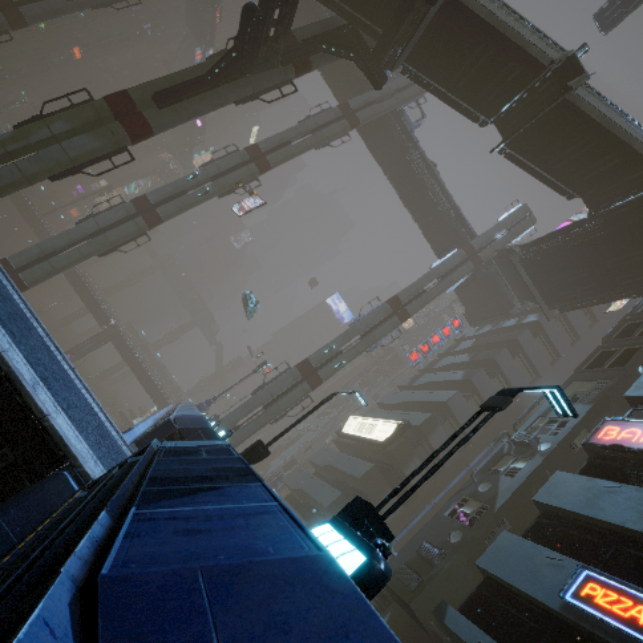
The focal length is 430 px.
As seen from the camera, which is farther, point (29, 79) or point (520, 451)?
point (29, 79)

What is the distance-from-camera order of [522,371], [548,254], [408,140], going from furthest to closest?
1. [408,140]
2. [522,371]
3. [548,254]

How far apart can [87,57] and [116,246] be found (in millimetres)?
56210

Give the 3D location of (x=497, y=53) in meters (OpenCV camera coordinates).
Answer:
(8.49, -12.83, 20.35)

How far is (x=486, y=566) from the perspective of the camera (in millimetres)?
12790

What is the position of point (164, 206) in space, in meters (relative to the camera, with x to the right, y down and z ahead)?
(-10.66, -7.79, 29.51)

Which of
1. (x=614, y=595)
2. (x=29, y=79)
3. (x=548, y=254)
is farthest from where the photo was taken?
(x=29, y=79)

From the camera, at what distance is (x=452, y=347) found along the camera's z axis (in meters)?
45.1

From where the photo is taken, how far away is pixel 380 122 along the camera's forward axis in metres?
39.3

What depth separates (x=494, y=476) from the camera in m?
19.3

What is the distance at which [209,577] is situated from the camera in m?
1.68

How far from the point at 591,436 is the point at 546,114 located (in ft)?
52.1

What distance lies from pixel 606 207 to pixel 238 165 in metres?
24.3

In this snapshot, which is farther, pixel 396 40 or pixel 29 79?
pixel 29 79

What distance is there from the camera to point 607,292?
26.7 meters

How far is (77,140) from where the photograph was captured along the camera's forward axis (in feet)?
59.8

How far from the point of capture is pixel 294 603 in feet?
5.33

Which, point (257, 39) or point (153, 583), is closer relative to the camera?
point (153, 583)

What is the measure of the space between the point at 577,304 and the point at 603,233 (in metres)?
6.40

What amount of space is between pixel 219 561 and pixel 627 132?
27.1 m

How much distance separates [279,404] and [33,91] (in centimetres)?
7238

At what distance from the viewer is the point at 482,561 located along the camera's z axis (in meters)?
13.1

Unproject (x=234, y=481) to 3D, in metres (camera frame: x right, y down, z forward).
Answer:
(-0.70, 1.30, 3.45)
